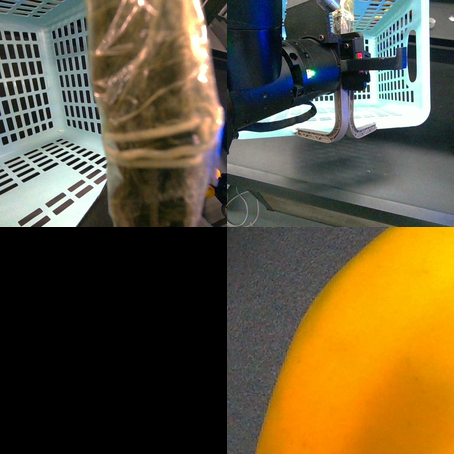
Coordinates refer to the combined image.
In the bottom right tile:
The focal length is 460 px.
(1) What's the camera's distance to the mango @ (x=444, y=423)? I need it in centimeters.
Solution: 6.0 cm
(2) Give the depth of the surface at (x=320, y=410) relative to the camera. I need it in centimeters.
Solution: 6.6 cm
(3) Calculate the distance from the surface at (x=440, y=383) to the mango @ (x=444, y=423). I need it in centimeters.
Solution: 0.5 cm
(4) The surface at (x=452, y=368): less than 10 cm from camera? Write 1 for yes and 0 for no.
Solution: 1
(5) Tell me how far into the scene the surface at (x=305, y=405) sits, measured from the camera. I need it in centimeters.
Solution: 6.7 cm
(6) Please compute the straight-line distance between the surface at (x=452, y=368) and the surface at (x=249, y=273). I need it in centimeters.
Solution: 8.1 cm
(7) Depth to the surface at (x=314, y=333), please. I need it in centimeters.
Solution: 7.2 cm
